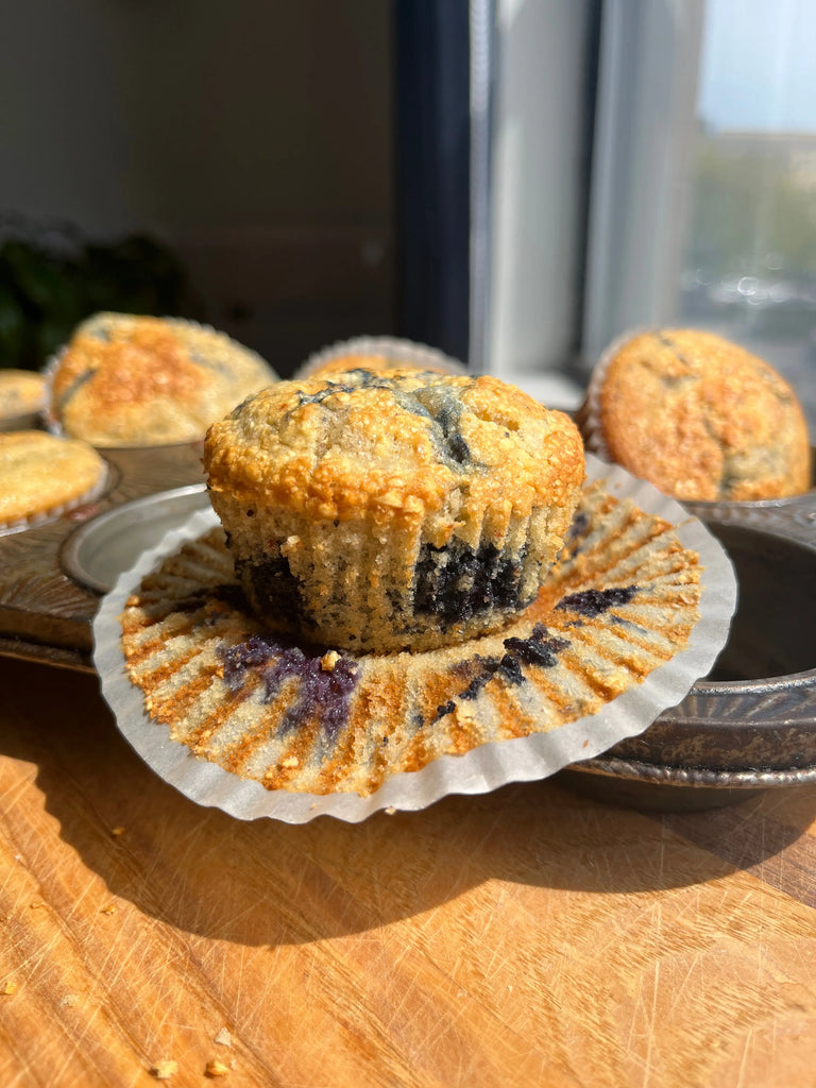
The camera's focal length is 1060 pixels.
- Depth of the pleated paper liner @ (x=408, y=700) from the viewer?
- Approximately 19.3 centimeters.
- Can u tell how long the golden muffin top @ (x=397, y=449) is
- Best guess, 7.2 centimeters.
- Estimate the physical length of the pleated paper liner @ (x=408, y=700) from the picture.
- Roughly 11.5 centimeters.
